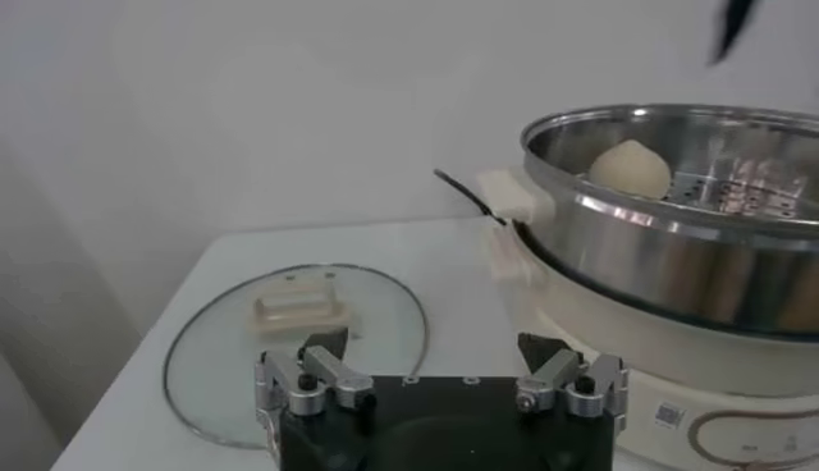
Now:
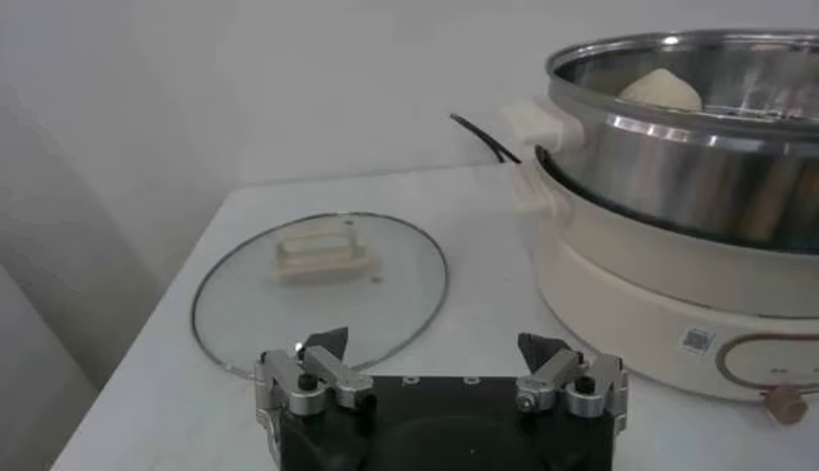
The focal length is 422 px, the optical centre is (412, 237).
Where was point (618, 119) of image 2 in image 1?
[586, 199]
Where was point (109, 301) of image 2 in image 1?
[83, 345]
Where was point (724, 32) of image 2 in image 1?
[690, 107]
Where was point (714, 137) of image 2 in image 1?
[676, 224]
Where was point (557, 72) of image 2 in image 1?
[531, 143]
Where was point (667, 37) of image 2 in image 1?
[636, 109]
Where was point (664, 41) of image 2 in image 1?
[634, 113]
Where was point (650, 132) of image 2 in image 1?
[616, 214]
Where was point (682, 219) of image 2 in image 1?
[650, 298]
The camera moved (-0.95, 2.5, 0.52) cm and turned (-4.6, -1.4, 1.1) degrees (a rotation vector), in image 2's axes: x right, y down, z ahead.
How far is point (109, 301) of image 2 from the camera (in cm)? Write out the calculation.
In image 1: (83, 345)
Lens distortion: small
Corrected for the turn = (83, 345) rotated by (4.6, 1.4, -1.1) degrees = (106, 314)
Parallax in y = 314 − 301 = 13 px
Pixels from centre = 314 − 237 = 77 px
Depth = (focal length × move down − pixels from centre × move ahead) ÷ parallax = (422 × 2.5 − 77 × 0.52) ÷ 13 = (1055 − 40.04) ÷ 13 = 1014.96 ÷ 13 = 78.1 cm
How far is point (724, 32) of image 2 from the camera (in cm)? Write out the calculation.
In image 1: (690, 107)
Lens distortion: small
Corrected for the turn = (690, 107) rotated by (4.6, 1.4, -1.1) degrees = (711, 61)
Parallax in y = 61 − 32 = 29 px
Pixels from centre = 61 − 237 = -176 px
Depth = (focal length × move down − pixels from centre × move ahead) ÷ parallax = (422 × 2.5 − (-176) × 0.52) ÷ 29 = (1055 − (-91.52)) ÷ 29 = 1146.52 ÷ 29 = 39.5 cm
